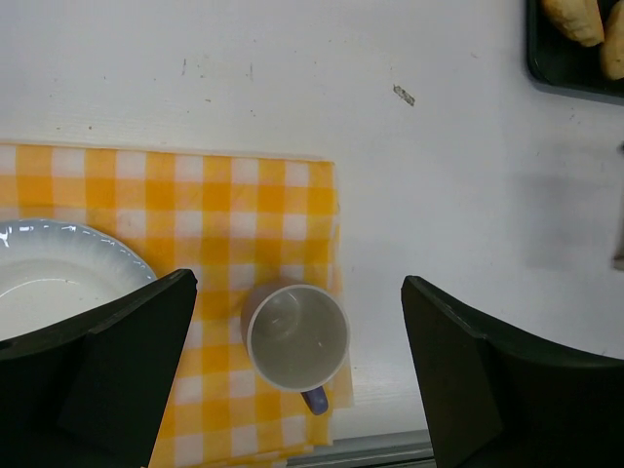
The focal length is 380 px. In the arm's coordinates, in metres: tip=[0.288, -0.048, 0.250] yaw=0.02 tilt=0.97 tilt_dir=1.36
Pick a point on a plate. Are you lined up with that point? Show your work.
Plate: pixel (61, 268)
Where the gripper would land if lowered straight down: (231, 265)
Error right in the image ≈ -0.139 m
Error up in the image ≈ -0.002 m
Image right, in the arm's axes = (cos(yaw), sin(yaw)) = (cos(0.02), sin(0.02)) = (1.000, 0.020)
Image up, in the arm's axes = (-sin(yaw), cos(yaw)) = (-0.020, 1.000)
Move = error right · image right + error up · image up = -0.139 · (1.000, 0.020) + (-0.002) · (-0.020, 1.000) = (-0.139, -0.005) m
Target = tip + move = (0.288, -0.048) + (-0.139, -0.005) = (0.149, -0.053) m
Distance to move = √((-0.139)² + (-0.005)²) = 0.139 m
Lined up (within 0.02 m)? 0.139 ≥ 0.02, so no
